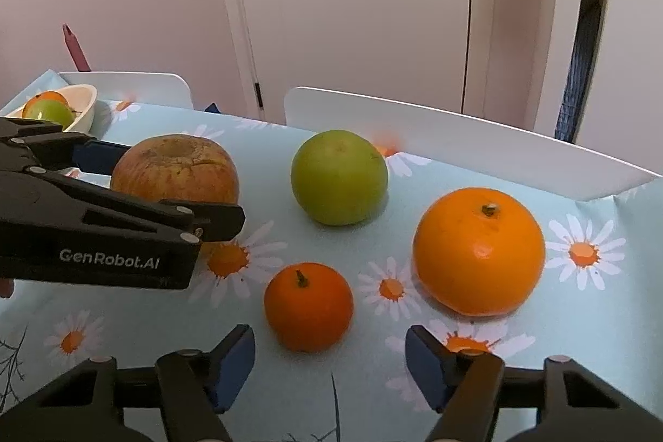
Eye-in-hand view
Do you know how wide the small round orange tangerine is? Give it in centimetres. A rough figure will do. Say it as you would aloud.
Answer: Four centimetres.
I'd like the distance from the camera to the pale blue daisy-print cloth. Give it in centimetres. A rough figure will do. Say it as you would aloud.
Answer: Fifteen centimetres.
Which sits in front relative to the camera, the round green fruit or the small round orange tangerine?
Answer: The small round orange tangerine.
